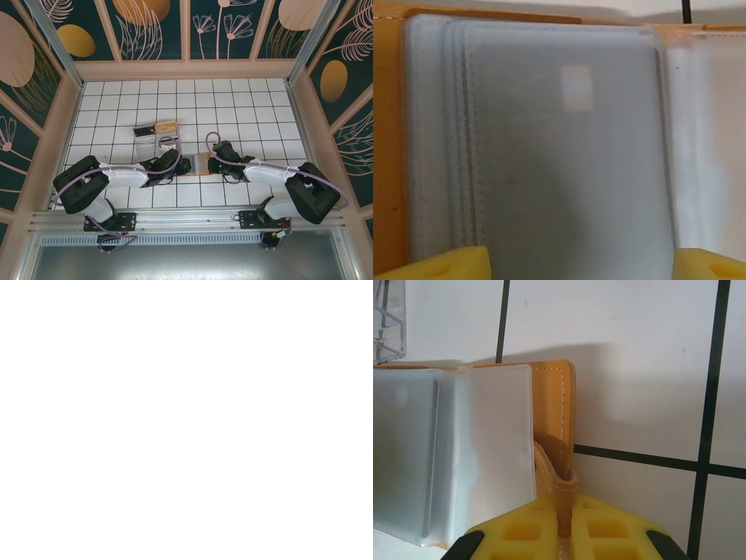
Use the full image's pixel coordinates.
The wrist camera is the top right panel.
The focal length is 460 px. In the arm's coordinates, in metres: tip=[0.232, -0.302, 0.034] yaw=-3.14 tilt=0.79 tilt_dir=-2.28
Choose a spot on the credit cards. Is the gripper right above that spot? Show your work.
Credit cards: at (556, 170)
Where the gripper would land: (553, 258)
Error right in the image ≈ 0.000 m
Error up in the image ≈ 0.020 m
Image right, in the arm's axes = (cos(yaw), sin(yaw)) = (cos(-3.14), sin(-3.14)) = (-1.000, -0.002)
Image up, in the arm's axes = (-sin(yaw), cos(yaw)) = (0.002, -1.000)
Move = error right × image right + error up × image up = 0.000 × (-1.000, -0.002) + 0.020 × (0.002, -1.000) = (0.000, -0.020) m
Goal = tip + move = (0.232, -0.302) + (0.000, -0.020) = (0.232, -0.322) m
Length of the move = √(0.000² + (-0.020)²) = 0.02000 m
Lined up (within 0.02 m)? 0.02000 ≥ 0.02, so no
